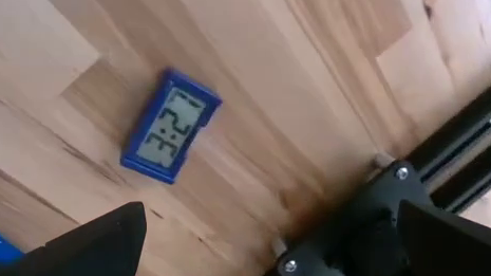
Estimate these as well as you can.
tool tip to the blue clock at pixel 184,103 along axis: 11.2cm
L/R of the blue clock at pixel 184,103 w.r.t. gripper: left
